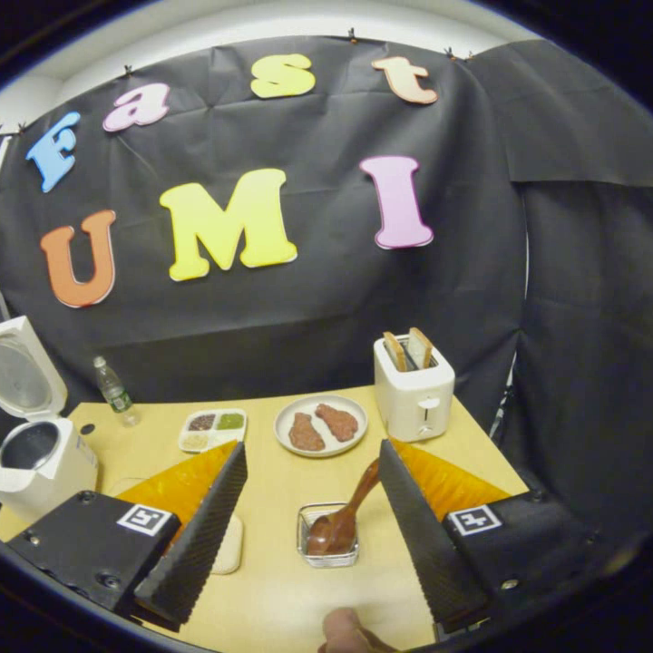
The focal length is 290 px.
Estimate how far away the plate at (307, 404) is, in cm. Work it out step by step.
Real size ≈ 20.6 cm
Edge pixels: (274, 431), (367, 420)
Size in the image = √((367 − 274)² + (431 − 420)²) = 94 px
Distance = focal length × real size / size in the image = 290 × 20.6 / 94 = 63.6 cm
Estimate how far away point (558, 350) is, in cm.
67.9
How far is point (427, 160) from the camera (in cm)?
67.6
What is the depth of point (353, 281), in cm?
78.4
